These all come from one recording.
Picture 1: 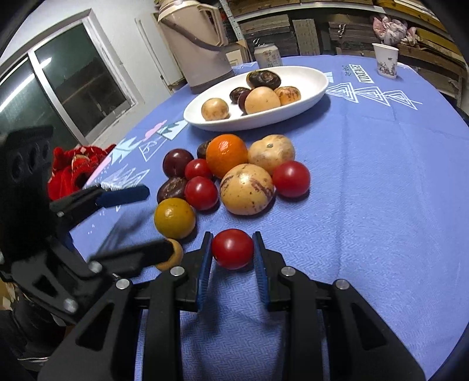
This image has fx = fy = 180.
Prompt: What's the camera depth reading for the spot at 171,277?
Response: 2.9 inches

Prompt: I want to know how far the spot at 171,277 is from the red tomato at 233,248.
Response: 1.7 inches

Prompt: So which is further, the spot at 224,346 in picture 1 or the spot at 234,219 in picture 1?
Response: the spot at 234,219 in picture 1

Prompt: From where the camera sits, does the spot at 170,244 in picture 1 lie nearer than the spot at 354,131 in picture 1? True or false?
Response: true

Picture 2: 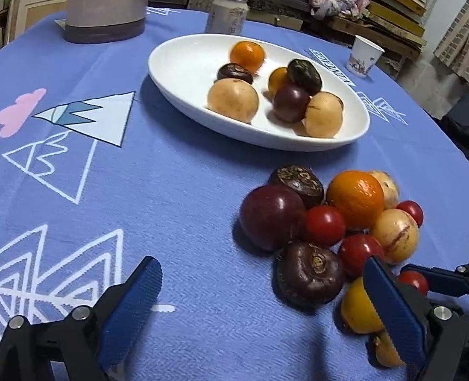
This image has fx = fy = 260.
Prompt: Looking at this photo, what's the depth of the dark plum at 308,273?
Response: 5.3 inches

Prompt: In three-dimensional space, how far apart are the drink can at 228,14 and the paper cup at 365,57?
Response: 12.4 inches

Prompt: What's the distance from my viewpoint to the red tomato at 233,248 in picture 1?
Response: 4.1 inches

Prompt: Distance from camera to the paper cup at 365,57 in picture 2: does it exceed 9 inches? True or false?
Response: true

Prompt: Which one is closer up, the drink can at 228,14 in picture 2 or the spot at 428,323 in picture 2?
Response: the spot at 428,323 in picture 2

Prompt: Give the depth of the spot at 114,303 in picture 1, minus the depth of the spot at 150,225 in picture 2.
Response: -4.2 inches

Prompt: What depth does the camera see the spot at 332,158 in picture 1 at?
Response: 6.2 inches

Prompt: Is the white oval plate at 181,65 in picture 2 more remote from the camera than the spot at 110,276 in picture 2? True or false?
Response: true

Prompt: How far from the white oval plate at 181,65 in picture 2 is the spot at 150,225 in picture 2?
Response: 8.4 inches

